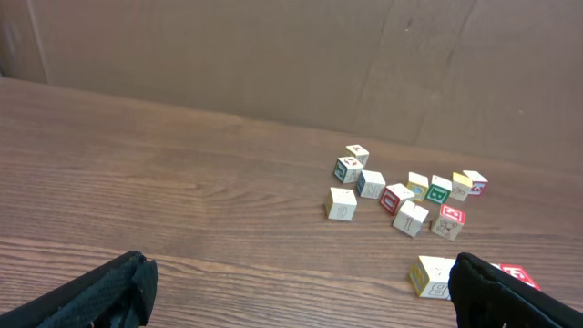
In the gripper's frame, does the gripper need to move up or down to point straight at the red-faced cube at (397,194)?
Down.
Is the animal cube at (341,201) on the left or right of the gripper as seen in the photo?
Right.
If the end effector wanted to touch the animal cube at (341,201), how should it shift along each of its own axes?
Right by 59 millimeters, down by 128 millimeters and forward by 234 millimeters.
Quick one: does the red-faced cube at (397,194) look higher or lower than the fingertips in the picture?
Higher.
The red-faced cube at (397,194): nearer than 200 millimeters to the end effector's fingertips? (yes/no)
No.
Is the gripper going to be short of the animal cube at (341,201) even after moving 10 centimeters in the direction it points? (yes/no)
Yes.
